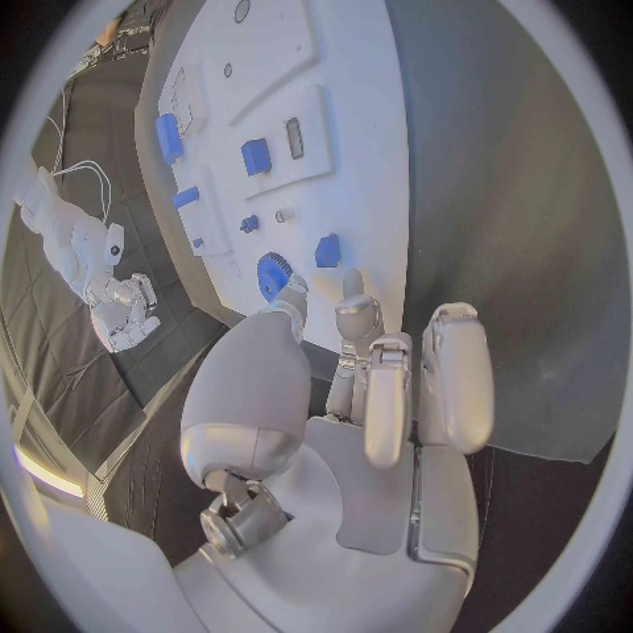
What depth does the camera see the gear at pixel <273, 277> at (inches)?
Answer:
7.5 in
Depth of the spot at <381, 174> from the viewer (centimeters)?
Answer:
9.8 cm
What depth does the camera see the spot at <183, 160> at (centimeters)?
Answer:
20.0 cm
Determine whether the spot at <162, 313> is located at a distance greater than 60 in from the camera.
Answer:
nope
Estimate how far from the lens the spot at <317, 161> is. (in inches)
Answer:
4.3 in
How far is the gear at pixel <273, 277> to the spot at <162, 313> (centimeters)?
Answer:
120.6 cm
